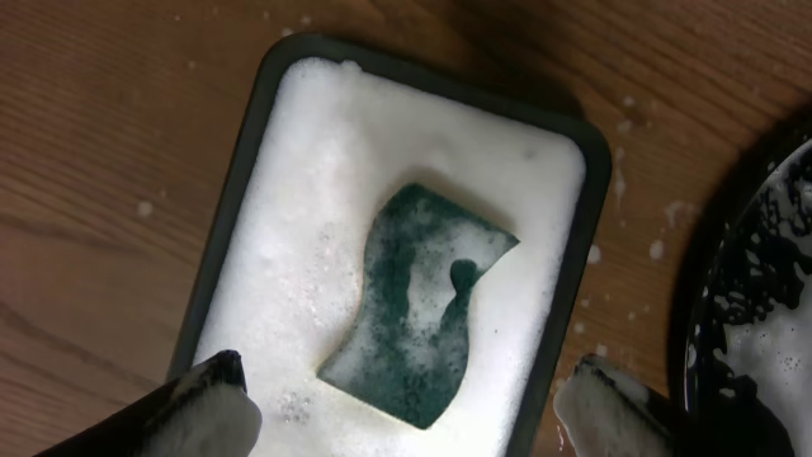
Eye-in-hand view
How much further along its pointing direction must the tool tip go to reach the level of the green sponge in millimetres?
104 mm more.
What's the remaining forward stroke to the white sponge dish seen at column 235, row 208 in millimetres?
About 126 mm, forward only.
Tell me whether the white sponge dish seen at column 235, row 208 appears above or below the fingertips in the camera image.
In the camera image, the white sponge dish seen at column 235, row 208 is above the fingertips.
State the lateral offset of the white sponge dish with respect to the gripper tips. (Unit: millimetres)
91 mm left, approximately.
